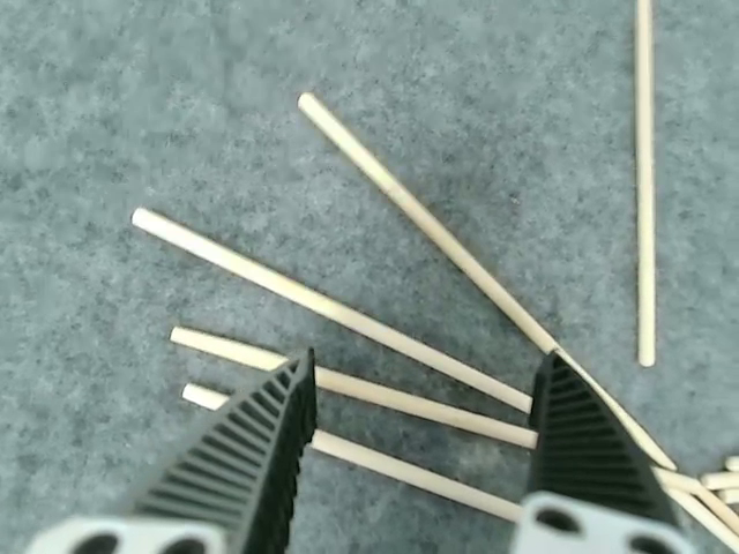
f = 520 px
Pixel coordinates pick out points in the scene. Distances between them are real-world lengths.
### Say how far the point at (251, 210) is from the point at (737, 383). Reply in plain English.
Straight-line distance, the point at (251, 210) to the point at (737, 383): 7.2 inches.

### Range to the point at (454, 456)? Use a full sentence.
In camera coordinates, the point at (454, 456) has a depth of 6.6 inches.

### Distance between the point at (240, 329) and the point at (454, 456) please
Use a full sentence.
As the crow flies, the point at (240, 329) to the point at (454, 456) is 3.1 inches.

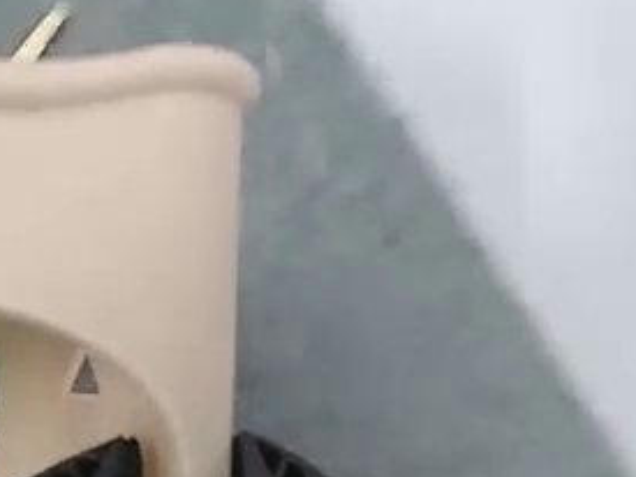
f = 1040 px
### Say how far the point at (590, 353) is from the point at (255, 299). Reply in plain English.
Straight-line distance, the point at (590, 353) to the point at (255, 299): 5.0 inches.

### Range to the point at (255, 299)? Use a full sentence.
In camera coordinates, the point at (255, 299) has a depth of 11.9 inches.

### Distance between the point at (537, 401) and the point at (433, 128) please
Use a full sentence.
As the crow flies, the point at (537, 401) to the point at (433, 128) is 3.8 inches.

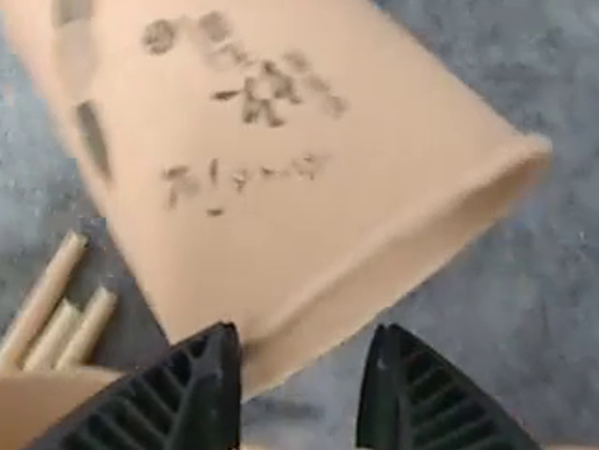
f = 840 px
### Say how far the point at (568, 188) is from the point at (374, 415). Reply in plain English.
Straight-line distance, the point at (568, 188) to the point at (374, 415): 3.2 inches.

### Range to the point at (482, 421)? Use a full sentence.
In camera coordinates, the point at (482, 421) has a depth of 4.2 inches.

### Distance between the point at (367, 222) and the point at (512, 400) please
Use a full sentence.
As the crow flies, the point at (367, 222) to the point at (512, 400) is 2.8 inches.

